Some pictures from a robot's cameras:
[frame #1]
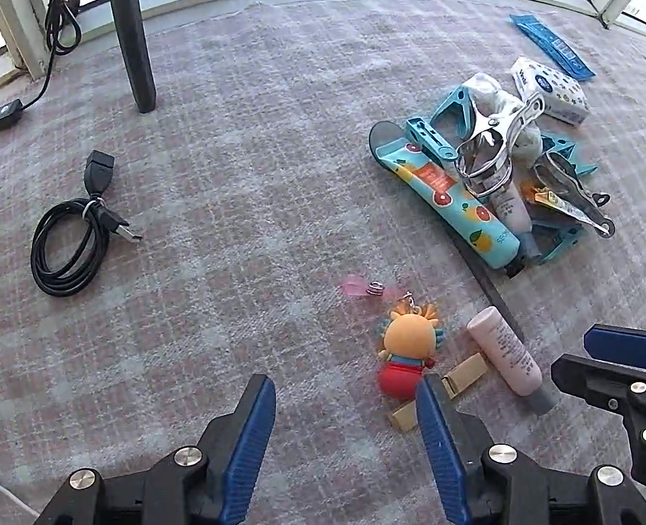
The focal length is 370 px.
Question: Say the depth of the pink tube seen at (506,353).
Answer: 17.9 cm

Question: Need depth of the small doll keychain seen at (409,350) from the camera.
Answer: 17.7 cm

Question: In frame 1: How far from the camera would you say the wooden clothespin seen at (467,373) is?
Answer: 17.8 cm

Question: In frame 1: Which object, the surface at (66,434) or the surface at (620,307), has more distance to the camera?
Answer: the surface at (620,307)

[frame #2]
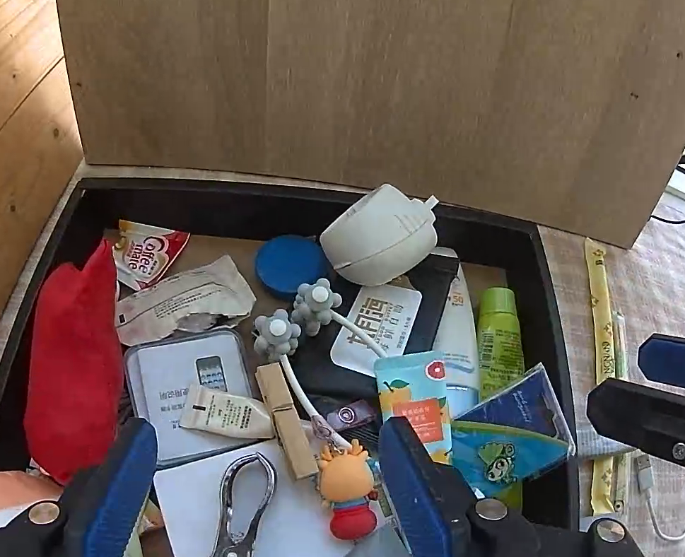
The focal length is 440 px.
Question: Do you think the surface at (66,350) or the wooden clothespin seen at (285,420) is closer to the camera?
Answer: the surface at (66,350)

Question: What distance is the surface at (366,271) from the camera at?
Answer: 25.3 cm

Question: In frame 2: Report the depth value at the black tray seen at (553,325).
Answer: 26.6 cm

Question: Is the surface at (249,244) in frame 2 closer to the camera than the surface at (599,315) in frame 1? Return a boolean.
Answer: false

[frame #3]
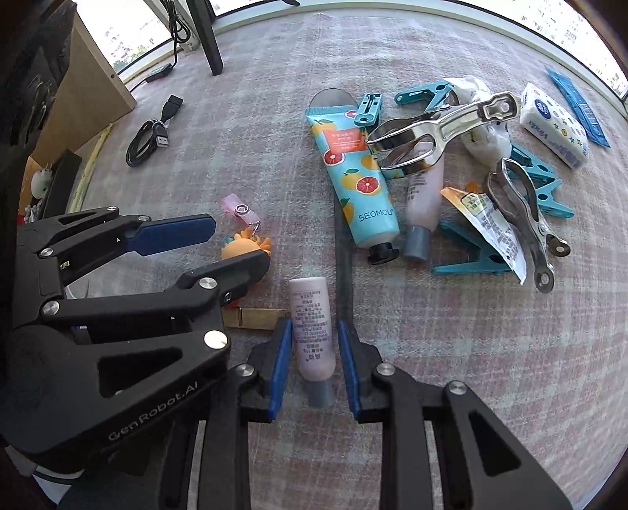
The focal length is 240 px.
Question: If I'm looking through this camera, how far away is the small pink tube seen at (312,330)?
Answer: 11.4 cm

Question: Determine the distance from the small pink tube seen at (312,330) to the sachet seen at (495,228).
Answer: 10.7 cm

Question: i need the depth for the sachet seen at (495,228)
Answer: 9.7 cm

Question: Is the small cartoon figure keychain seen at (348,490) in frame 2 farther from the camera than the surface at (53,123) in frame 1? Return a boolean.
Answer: false

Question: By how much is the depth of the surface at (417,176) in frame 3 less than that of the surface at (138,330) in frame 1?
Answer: 5.9 cm

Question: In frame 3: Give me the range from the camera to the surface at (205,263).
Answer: 15.6 cm

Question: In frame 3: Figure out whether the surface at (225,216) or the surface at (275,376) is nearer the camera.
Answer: the surface at (275,376)

